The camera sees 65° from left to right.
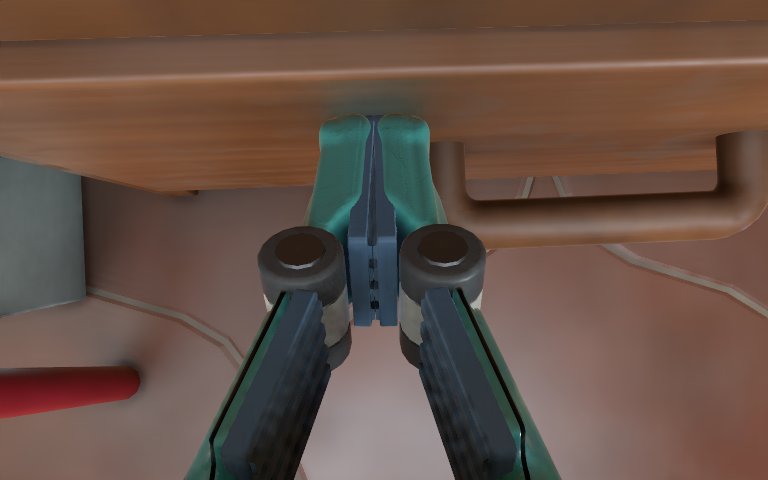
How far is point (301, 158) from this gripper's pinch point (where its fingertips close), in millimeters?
78

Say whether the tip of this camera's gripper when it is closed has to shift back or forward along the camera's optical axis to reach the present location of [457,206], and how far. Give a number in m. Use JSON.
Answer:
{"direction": "forward", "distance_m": 0.048}

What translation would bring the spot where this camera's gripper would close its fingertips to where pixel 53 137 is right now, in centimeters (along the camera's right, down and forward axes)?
(-8.1, -1.5, 1.5)

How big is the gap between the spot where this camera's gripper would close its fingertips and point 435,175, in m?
0.05

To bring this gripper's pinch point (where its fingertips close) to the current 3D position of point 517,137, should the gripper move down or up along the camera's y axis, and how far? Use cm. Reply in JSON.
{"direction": "up", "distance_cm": 2.0}

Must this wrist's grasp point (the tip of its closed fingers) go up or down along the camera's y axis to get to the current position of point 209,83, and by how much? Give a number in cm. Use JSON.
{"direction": "up", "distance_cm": 1.7}

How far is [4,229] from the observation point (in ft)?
0.99

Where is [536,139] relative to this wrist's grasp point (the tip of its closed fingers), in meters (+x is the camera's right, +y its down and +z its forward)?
(0.050, -0.021, 0.052)

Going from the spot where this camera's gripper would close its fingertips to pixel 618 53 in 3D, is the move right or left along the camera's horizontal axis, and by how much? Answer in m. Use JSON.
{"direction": "right", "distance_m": 0.045}

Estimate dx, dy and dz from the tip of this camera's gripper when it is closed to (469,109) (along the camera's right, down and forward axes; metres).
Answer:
(0.022, -0.019, 0.003)

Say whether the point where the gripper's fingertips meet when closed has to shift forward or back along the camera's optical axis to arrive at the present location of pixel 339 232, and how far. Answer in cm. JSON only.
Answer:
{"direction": "back", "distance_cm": 2.4}

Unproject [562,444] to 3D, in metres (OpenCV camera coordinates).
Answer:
(0.121, 0.138, 0.405)

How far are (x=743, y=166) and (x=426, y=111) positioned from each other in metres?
0.12

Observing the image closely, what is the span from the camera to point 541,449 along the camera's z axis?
3.26 inches

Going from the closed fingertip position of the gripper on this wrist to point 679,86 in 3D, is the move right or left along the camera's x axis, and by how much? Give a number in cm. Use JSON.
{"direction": "right", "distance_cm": 6.4}

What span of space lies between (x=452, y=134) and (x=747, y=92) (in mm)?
72

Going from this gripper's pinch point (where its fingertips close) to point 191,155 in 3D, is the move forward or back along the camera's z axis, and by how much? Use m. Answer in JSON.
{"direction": "forward", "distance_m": 0.054}

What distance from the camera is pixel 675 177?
0.41m

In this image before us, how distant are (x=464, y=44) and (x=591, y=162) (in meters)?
0.17

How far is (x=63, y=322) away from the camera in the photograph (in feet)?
1.28
